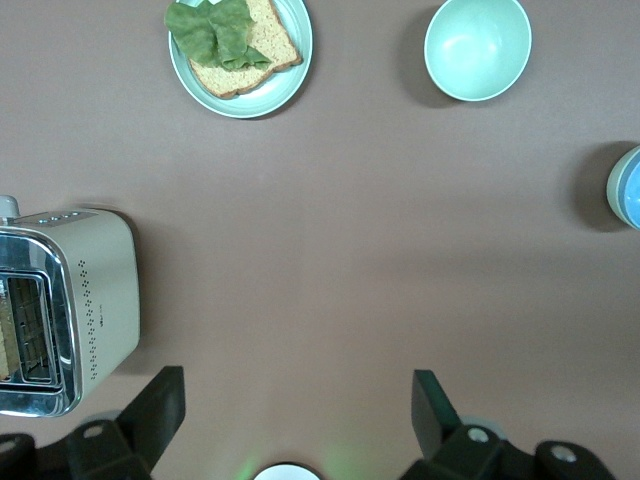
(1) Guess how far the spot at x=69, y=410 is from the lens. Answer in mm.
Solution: 511 mm.
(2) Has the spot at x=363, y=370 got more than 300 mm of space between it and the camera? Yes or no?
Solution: Yes.
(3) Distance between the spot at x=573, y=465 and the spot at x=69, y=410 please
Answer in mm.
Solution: 602 mm.
